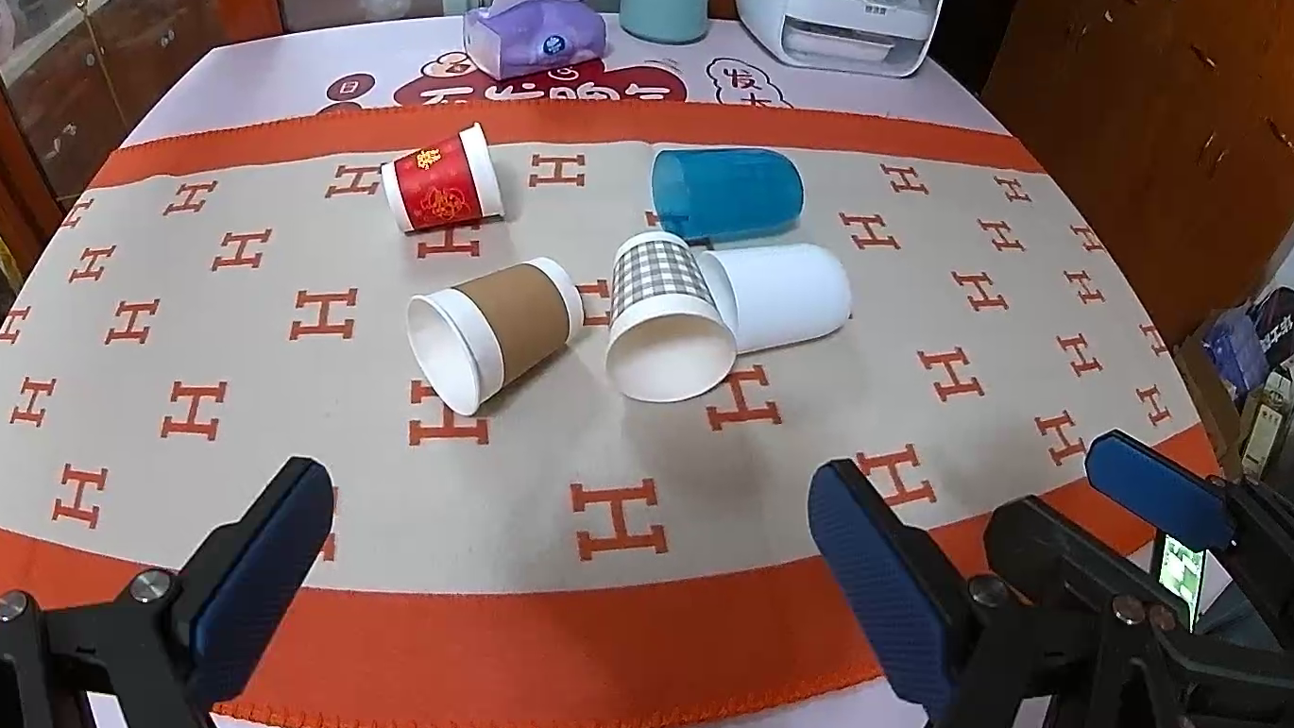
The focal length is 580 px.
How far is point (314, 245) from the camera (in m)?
0.417
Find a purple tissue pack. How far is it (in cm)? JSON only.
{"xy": [536, 37], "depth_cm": 57.4}
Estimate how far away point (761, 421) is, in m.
0.329
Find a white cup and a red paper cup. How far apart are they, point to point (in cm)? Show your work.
White cup: at (783, 294), depth ≈ 33.0 cm
Red paper cup: at (442, 192), depth ≈ 39.3 cm
Difference across the image ≈ 22.6 cm
Depth difference = 39.3 - 33.0 = 6.3 cm
Total distance = √(difference across the image² + depth difference²) = √(22.6² + 6.3²) = 23.5 cm
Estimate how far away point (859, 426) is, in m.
0.325
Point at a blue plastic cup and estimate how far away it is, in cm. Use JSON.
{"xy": [725, 192], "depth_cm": 39.1}
